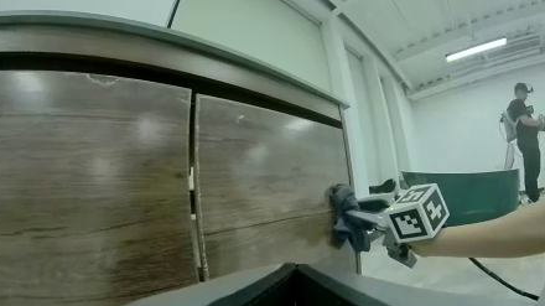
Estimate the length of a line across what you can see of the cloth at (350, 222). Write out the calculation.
Actual size ≈ 14.3 cm
Opposite edges: (347, 186), (353, 248)
Size in the image = √((353 − 347)² + (248 − 186)²) = 62 px
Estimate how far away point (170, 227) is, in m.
0.20
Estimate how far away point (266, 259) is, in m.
0.28
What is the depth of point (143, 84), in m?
0.19
